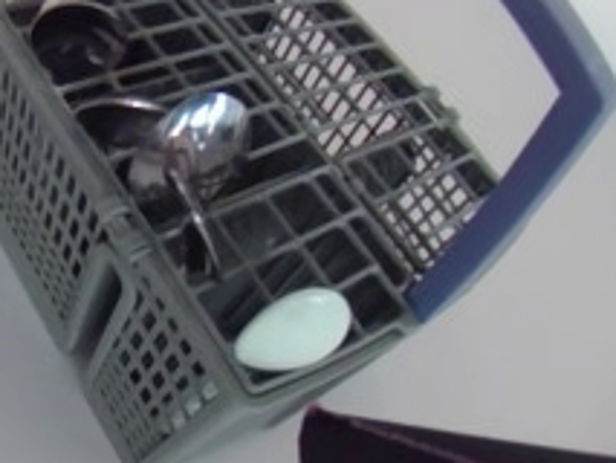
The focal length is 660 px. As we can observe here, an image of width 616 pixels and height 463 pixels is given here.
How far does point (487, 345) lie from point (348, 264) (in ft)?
0.695

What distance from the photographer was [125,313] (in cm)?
19.6

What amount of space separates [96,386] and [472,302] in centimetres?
23.8

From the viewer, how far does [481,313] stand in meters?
0.389

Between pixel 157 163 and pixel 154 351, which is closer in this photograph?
pixel 157 163

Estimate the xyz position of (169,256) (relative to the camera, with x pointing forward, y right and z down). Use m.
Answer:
(0.171, -0.037, 0.006)

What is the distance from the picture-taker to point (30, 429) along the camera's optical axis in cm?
23.8

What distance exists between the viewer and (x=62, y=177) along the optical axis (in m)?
0.197

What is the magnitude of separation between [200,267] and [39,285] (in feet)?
0.376

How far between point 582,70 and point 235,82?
0.117m

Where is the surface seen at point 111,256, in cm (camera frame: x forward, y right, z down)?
(19.0, -5.8, 0.7)

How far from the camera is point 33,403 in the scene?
244mm

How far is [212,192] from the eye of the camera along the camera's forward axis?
17.7 centimetres

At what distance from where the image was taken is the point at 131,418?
8.74 inches

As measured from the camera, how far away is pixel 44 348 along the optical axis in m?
0.258

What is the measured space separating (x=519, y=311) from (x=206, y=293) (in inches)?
11.46

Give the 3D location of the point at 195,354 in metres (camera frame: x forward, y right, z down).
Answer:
(0.170, -0.029, 0.033)

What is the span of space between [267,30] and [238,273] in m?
0.111

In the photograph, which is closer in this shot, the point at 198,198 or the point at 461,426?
the point at 198,198

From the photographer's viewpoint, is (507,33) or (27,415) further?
(507,33)

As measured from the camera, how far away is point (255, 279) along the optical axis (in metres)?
0.179

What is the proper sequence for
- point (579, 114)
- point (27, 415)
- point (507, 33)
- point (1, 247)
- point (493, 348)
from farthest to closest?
point (507, 33) > point (493, 348) > point (1, 247) > point (27, 415) > point (579, 114)

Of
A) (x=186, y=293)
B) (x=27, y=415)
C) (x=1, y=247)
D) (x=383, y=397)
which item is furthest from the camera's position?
(x=383, y=397)
